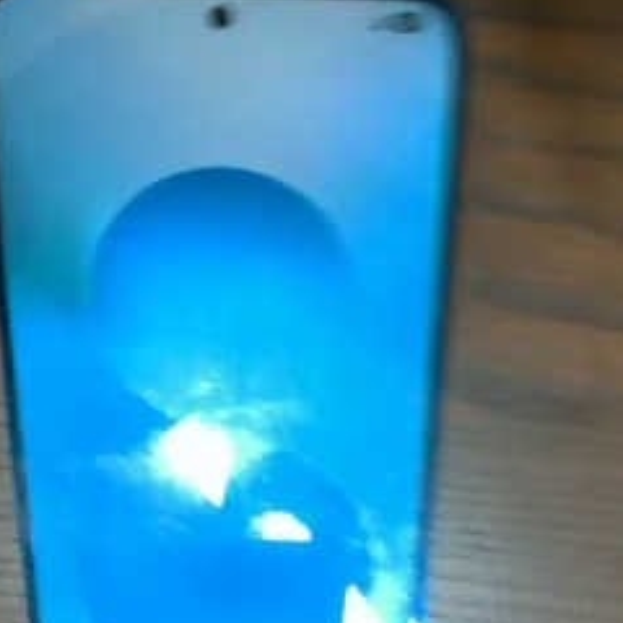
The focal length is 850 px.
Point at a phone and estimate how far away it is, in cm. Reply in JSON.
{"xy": [216, 115], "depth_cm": 13.0}
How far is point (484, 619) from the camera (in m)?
0.174
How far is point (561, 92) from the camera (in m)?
0.141
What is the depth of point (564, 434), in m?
0.162
